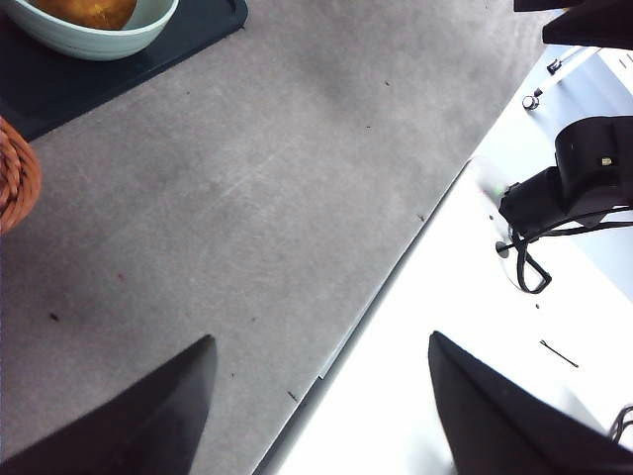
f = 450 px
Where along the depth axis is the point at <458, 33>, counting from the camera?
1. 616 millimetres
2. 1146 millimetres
1
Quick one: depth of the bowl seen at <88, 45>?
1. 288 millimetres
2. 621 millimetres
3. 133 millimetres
1
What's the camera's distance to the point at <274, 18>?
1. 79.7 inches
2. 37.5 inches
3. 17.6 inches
3
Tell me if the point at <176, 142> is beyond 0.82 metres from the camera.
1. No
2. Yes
1
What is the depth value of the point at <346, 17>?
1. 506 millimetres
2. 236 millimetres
1
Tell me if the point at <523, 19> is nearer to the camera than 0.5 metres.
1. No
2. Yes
1
